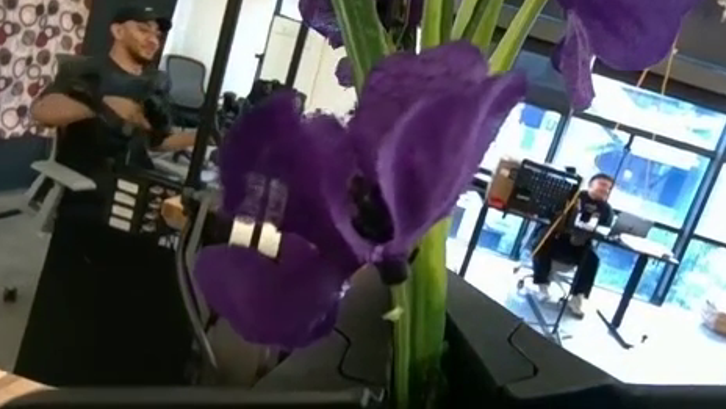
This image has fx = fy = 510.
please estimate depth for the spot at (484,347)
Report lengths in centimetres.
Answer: 7 cm.
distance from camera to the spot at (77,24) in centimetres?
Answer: 325 cm.
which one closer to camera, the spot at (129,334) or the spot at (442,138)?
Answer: The spot at (442,138).
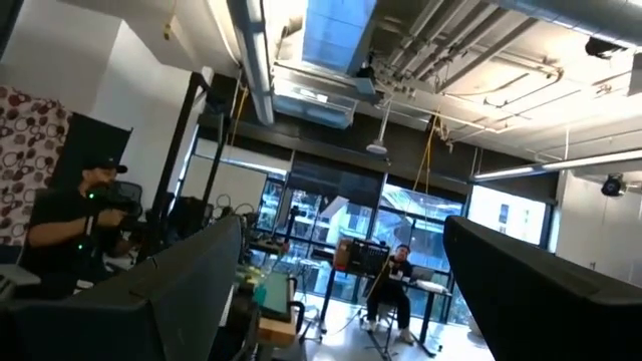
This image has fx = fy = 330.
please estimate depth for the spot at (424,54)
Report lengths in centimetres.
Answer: 294 cm.
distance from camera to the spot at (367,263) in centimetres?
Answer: 369 cm.
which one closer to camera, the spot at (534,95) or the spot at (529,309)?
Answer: The spot at (529,309).
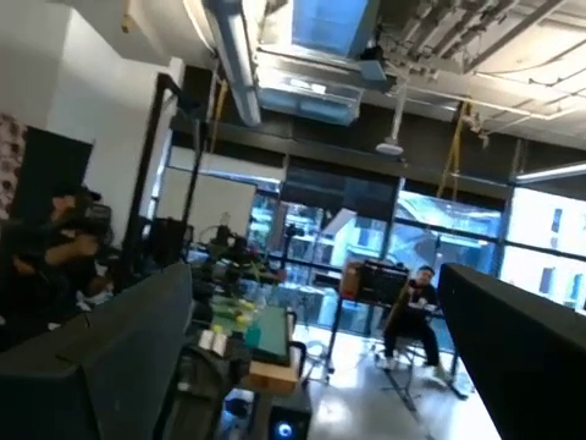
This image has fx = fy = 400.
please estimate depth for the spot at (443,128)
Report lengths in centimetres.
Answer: 458 cm.
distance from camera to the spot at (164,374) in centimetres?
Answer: 9 cm.
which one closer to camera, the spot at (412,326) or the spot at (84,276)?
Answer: The spot at (84,276).
